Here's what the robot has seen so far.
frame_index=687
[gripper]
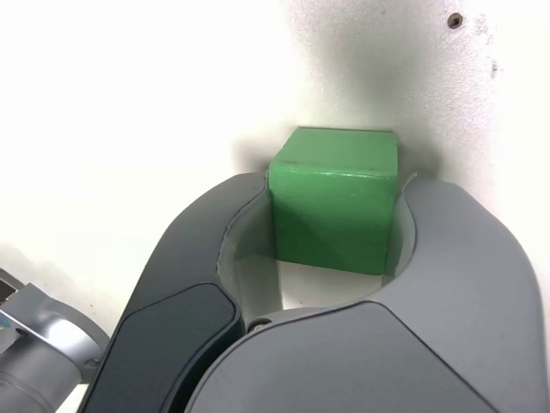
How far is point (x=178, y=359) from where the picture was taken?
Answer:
0.061 m from the camera.
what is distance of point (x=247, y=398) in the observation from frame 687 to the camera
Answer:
Estimated at 0.051 m.
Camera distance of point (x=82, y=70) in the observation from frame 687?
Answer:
0.161 m.
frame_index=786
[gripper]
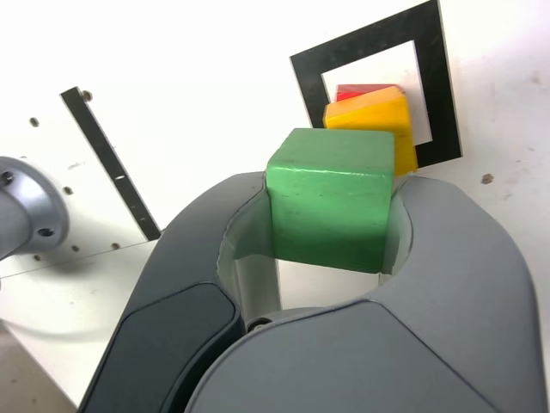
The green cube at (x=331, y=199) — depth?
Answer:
It's 0.103 m away.
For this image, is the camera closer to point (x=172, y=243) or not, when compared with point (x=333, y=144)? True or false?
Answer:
true
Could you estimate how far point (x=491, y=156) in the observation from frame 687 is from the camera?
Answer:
0.128 m from the camera.
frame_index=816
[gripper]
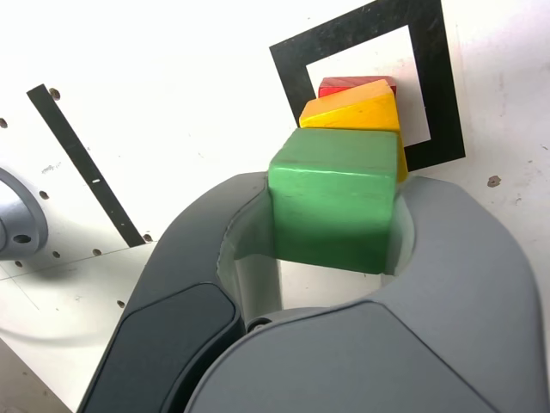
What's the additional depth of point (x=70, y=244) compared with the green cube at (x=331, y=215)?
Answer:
Estimated 0.224 m.
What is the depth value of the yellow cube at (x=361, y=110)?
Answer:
About 0.140 m from the camera.
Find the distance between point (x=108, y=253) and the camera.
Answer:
0.324 m, roughly.
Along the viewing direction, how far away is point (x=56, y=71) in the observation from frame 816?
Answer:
0.244 m or so.
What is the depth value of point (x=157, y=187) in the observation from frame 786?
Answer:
Looks like 0.302 m.
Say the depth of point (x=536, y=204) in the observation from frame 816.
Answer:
Point (x=536, y=204) in the observation from frame 816 sits about 0.222 m away.
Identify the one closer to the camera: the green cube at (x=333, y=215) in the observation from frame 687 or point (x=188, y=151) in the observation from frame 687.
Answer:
Pretty sure it's the green cube at (x=333, y=215) in the observation from frame 687.
